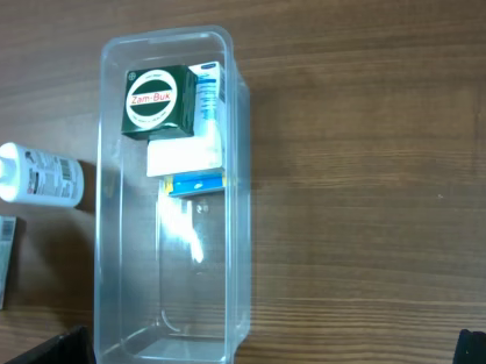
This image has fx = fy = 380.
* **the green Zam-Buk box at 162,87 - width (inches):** 2.6
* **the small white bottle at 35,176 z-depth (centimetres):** 39.1
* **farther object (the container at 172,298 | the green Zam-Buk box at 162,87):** container
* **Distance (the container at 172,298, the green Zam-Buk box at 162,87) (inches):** 9.2
